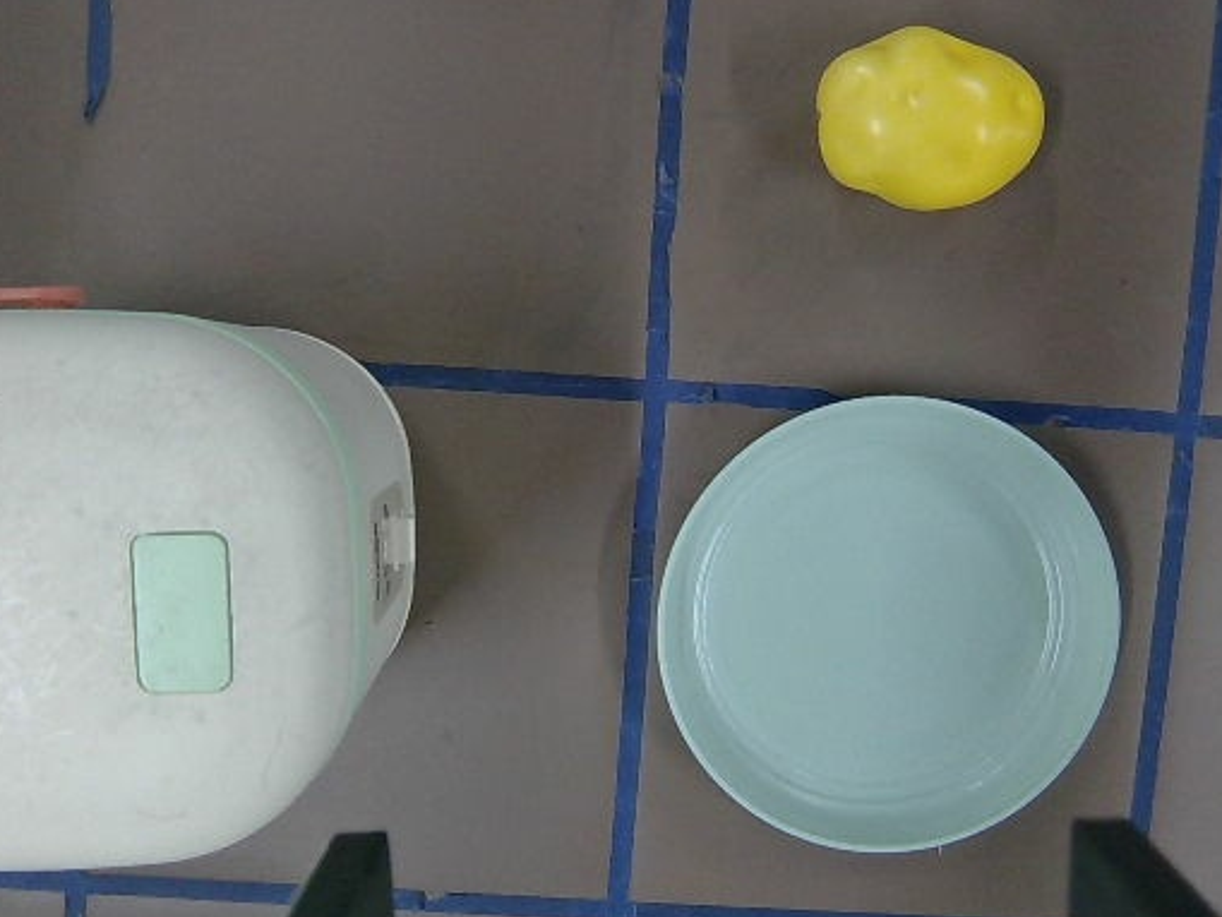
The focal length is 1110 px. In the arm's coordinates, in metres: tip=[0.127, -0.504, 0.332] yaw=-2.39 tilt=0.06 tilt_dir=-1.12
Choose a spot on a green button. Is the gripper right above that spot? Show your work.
Green button: pixel (181, 567)
Spot straight below the gripper: (657, 551)
Error right in the image ≈ -0.136 m
Error up in the image ≈ 0.022 m
Image right, in the arm's axes = (cos(yaw), sin(yaw)) = (cos(-2.39), sin(-2.39)) = (-0.731, -0.683)
Image up, in the arm's axes = (-sin(yaw), cos(yaw)) = (0.683, -0.731)
Move = error right × image right + error up × image up = -0.136 × (-0.731, -0.683) + 0.022 × (0.683, -0.731) = (0.114, 0.077) m
Goal = tip + move = (0.127, -0.504) + (0.114, 0.077) = (0.241, -0.427) m
Distance to move = √(0.114² + 0.077²) = 0.138 m
Lined up (within 0.02 m)? 0.138 ≥ 0.02, so no
